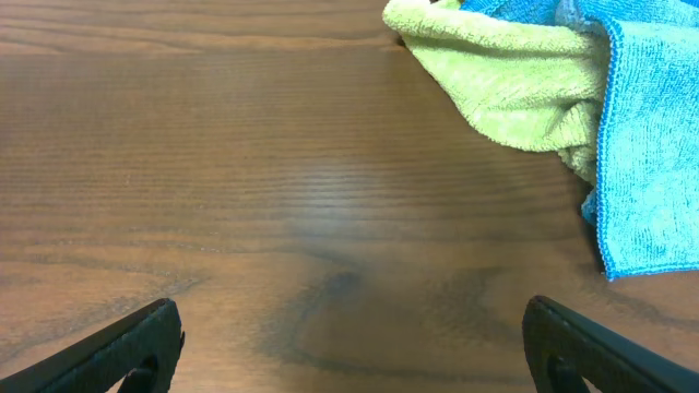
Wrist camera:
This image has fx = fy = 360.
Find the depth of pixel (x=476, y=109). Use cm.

About 23.5 cm.

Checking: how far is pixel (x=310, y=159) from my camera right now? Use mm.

Looks like 230 mm.

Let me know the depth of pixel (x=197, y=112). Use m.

Approximately 0.246 m.

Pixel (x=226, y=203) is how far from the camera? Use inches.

It's roughly 8.4 in from the lens.

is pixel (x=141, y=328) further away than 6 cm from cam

Yep.

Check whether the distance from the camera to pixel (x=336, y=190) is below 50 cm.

Yep.

